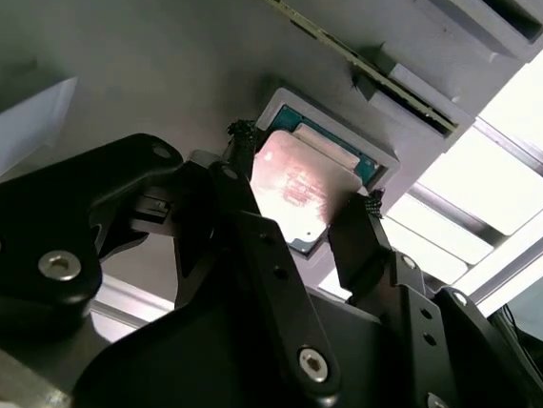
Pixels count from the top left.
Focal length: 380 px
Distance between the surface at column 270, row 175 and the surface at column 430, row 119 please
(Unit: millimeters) 59 mm
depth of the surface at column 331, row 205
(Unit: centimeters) 14.9 cm
